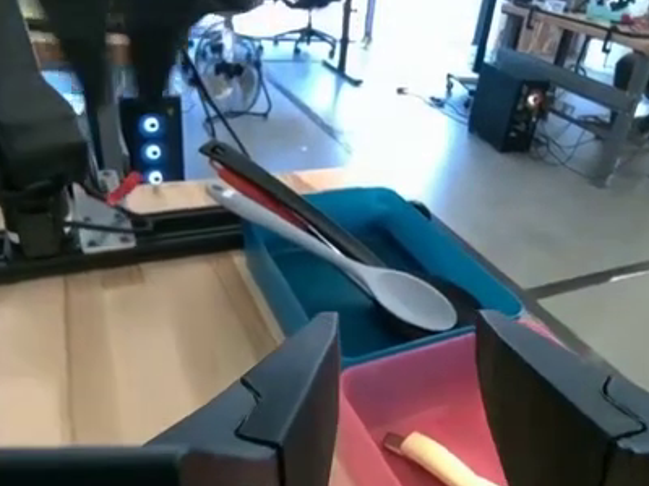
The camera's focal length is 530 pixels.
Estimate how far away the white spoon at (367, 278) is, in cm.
51.8
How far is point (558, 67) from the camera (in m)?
3.371
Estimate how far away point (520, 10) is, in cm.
355.7
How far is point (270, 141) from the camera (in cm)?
318.1
